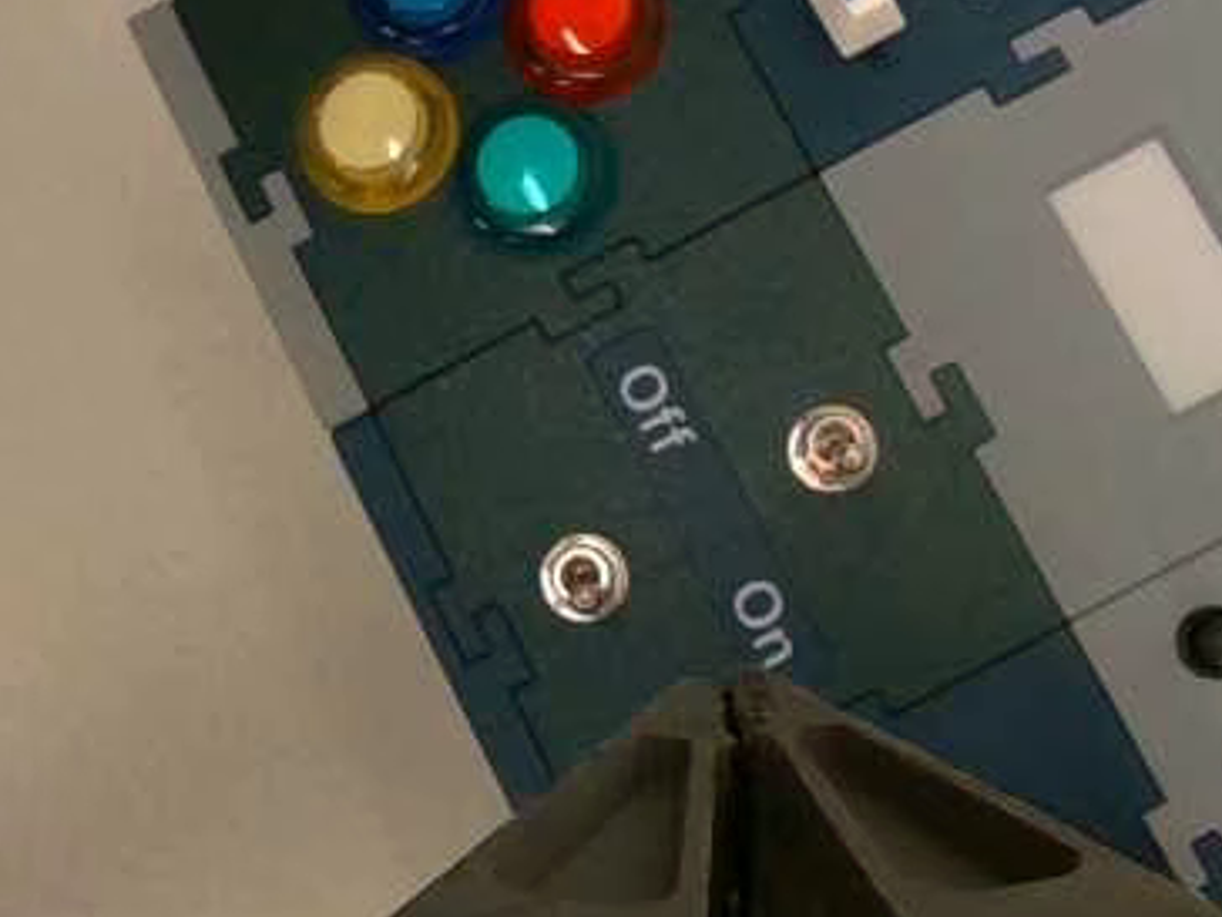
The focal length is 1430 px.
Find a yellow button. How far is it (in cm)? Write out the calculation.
Location: (377, 136)
Edge pixels: (323, 192), (437, 78)
Apparent size = √((437 - 323)² + (192 - 78)²) = 161 px
Real size ≈ 3.2 cm
Depth = focal length × real size / apparent size = 1430 × 3.2 / 161 = 28.4 cm
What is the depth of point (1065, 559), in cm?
26.5
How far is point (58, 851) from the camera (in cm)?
36.8
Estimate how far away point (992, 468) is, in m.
0.27
